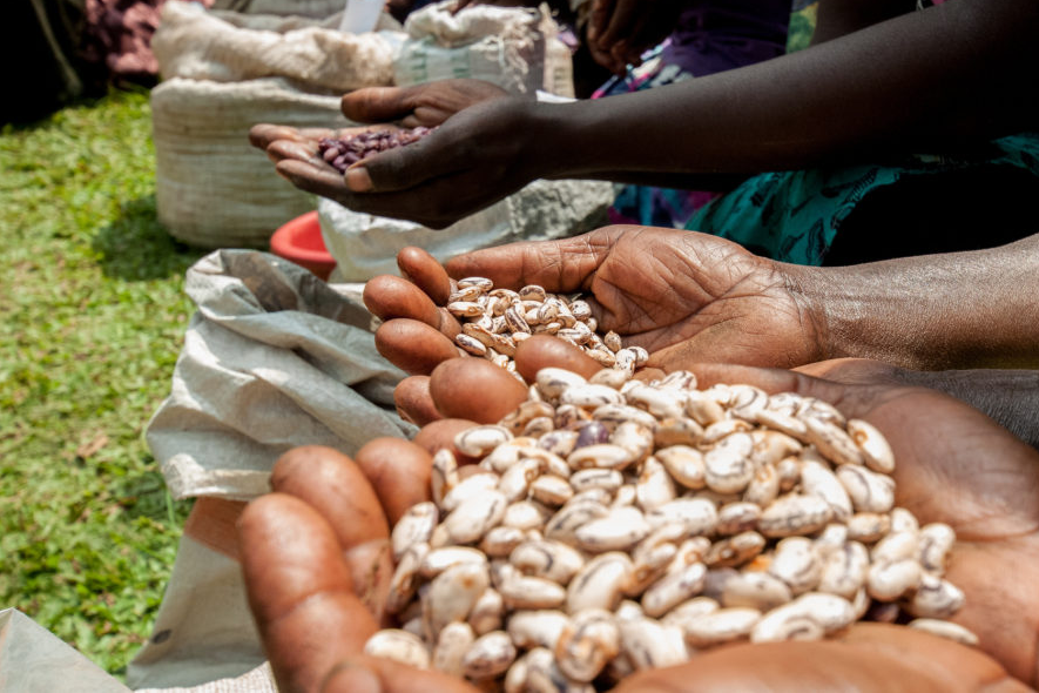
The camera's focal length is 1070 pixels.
camera-nearest of the white sack at (466, 234) and the grey sack cloth at (269, 377)	the grey sack cloth
